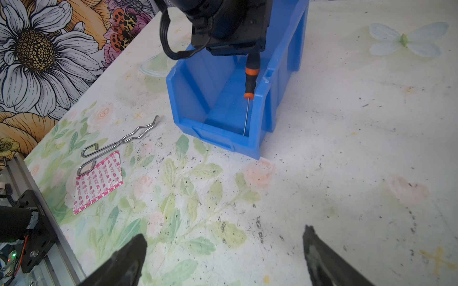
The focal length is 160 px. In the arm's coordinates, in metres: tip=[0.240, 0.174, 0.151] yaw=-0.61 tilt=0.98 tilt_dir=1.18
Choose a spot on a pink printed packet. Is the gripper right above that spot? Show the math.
Pink printed packet: at (102, 180)
Spot straight below the gripper: (256, 239)
Offset right in the image ≈ -0.321 m
Offset up in the image ≈ 0.107 m
Image right, in the arm's axes = (cos(yaw), sin(yaw)) = (cos(-0.61), sin(-0.61)) = (0.820, -0.573)
Image up, in the arm's axes = (-sin(yaw), cos(yaw)) = (0.573, 0.820)
Move = offset right × image right + offset up × image up = -0.321 × (0.820, -0.573) + 0.107 × (0.573, 0.820) = (-0.202, 0.272) m
Goal = tip + move = (0.240, 0.174) + (-0.202, 0.272) = (0.038, 0.446) m
Distance to move = √((-0.202)² + 0.272²) = 0.339 m
Lined up (within 0.02 m)? 0.339 ≥ 0.02, so no
